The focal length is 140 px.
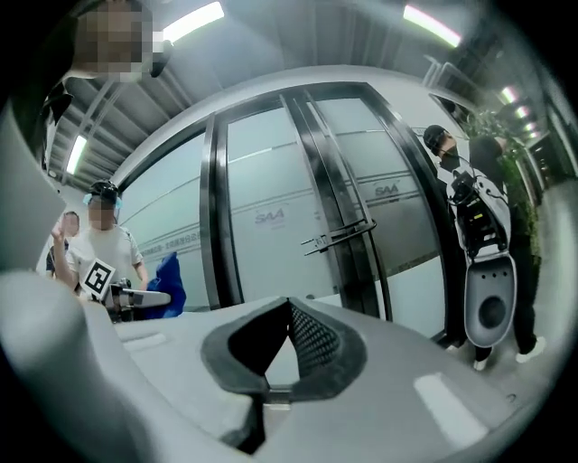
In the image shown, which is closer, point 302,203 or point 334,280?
point 334,280

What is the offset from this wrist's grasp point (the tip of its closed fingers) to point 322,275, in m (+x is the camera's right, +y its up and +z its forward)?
(0.194, -0.209, 0.656)

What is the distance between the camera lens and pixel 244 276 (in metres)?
0.803

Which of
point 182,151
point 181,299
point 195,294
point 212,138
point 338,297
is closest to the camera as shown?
point 181,299

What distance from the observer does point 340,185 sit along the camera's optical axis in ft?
2.730

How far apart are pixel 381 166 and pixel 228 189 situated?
1.146 metres

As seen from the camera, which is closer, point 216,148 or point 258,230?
point 258,230

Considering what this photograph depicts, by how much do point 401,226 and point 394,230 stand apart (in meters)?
0.068

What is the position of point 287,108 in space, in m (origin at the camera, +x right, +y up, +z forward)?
(-0.030, 1.143, 1.019)

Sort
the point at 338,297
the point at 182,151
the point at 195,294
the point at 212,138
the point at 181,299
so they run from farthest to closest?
the point at 182,151, the point at 212,138, the point at 195,294, the point at 338,297, the point at 181,299

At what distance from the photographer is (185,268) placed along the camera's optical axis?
87.3 centimetres

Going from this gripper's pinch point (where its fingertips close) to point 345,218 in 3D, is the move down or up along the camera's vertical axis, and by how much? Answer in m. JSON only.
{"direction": "up", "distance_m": 0.126}

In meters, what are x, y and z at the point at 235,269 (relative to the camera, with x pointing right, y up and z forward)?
(-0.347, -0.246, 0.798)

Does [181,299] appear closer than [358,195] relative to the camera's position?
Yes

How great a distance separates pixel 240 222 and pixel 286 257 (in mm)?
378

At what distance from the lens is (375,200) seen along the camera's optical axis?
2.650 ft

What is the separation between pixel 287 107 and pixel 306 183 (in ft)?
2.858

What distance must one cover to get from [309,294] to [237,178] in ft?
3.052

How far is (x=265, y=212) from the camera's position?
865 mm

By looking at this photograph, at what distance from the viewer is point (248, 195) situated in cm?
89.8

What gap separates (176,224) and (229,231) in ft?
1.889

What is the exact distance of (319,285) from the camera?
0.754 m

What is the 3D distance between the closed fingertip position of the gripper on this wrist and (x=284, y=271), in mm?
707

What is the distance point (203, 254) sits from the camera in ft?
2.464

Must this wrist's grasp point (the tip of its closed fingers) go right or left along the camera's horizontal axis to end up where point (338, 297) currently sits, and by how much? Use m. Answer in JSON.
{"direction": "right", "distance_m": 0.285}

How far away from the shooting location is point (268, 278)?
0.787 meters

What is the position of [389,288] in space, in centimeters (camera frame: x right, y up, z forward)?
(61.4, -35.7, 70.1)
